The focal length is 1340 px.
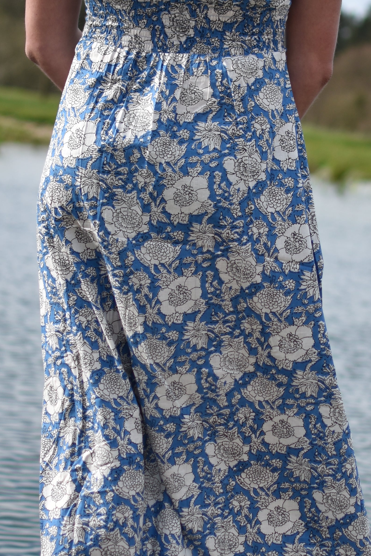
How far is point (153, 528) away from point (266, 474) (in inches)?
7.2

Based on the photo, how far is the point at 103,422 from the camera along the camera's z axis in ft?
6.26

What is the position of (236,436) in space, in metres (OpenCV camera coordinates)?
(0.08, 0.23, 1.95)

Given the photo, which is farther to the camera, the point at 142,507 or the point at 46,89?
the point at 46,89

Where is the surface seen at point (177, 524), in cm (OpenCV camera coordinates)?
(-1, 35, 193)

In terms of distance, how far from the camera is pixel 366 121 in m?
29.6

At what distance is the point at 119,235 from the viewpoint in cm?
189

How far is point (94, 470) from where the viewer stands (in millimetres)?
1910

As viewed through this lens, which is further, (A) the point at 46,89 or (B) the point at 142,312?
(A) the point at 46,89

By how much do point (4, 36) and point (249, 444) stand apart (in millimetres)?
30929

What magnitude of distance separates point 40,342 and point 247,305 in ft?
11.6

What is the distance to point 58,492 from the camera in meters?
1.93

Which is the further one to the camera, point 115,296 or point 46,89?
point 46,89

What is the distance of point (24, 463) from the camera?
4.14 meters

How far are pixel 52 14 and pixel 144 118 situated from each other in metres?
0.28

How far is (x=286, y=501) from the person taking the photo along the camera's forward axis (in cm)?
197

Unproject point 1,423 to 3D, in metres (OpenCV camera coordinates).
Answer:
(-0.61, 0.49, 4.52)

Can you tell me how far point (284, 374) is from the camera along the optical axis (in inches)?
77.0

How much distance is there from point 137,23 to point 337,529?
2.63 feet

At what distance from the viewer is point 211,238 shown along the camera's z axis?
75.1 inches

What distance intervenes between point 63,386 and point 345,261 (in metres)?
7.35
